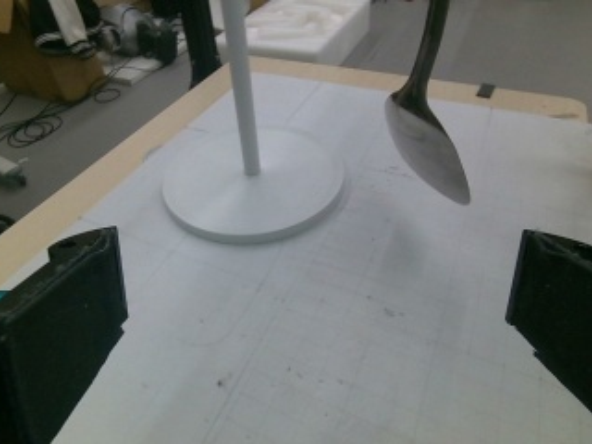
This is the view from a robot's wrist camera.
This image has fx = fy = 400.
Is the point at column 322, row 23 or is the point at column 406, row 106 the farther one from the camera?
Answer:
The point at column 322, row 23.
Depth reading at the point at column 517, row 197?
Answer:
17.1 inches.
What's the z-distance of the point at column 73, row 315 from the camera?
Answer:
2.7 inches.
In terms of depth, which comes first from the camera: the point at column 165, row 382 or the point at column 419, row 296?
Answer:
The point at column 165, row 382.
